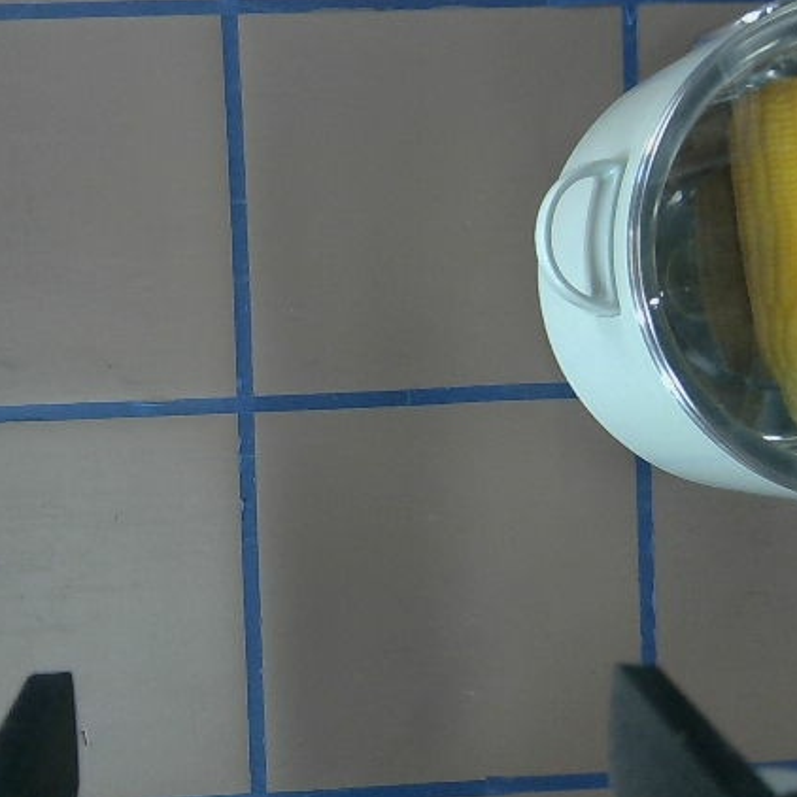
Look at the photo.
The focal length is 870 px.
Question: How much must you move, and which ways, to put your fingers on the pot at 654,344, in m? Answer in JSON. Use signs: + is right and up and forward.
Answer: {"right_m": 0.16, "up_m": 0.05, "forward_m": 0.24}

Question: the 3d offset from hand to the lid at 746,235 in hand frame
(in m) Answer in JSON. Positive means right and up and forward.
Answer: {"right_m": 0.24, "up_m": 0.10, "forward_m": 0.31}

